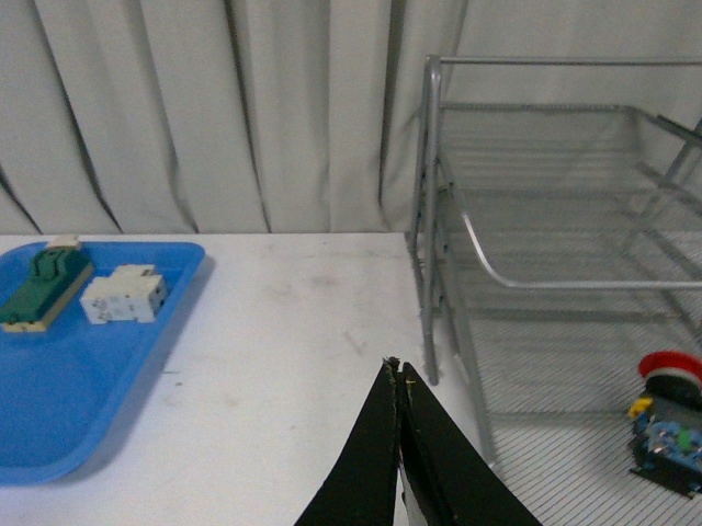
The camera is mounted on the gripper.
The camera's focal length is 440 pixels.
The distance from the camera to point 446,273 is 41.3 cm.
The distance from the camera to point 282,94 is 50.6 cm.
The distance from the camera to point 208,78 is 49.2 cm.
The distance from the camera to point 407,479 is 8.2 cm.
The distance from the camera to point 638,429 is 23.3 cm.
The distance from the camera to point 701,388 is 23.9 cm.
